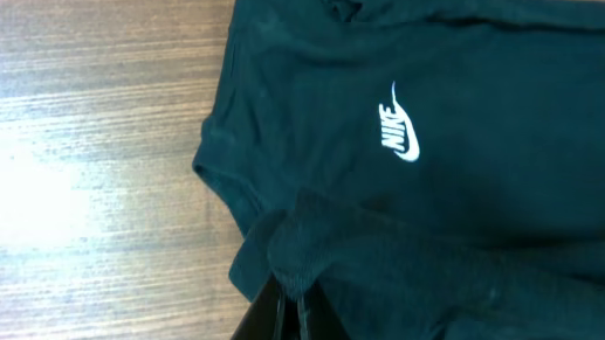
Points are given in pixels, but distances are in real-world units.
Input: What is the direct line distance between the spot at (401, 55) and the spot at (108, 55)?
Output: Going straight from the spot at (401, 55) to the spot at (108, 55) covers 0.174 metres.
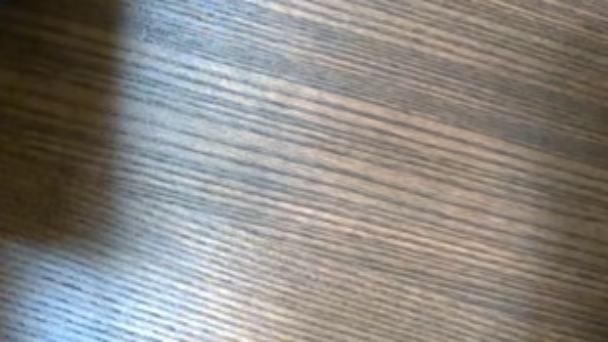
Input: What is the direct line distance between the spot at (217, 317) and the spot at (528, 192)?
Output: Going straight from the spot at (217, 317) to the spot at (528, 192) covers 0.083 metres.
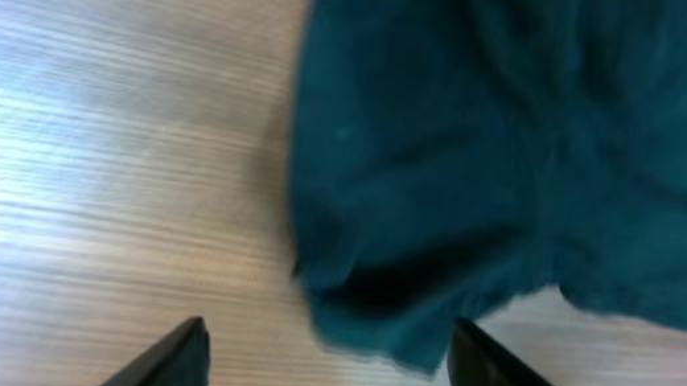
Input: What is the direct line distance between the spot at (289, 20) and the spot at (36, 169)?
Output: Going straight from the spot at (289, 20) to the spot at (36, 169) covers 0.110 metres.
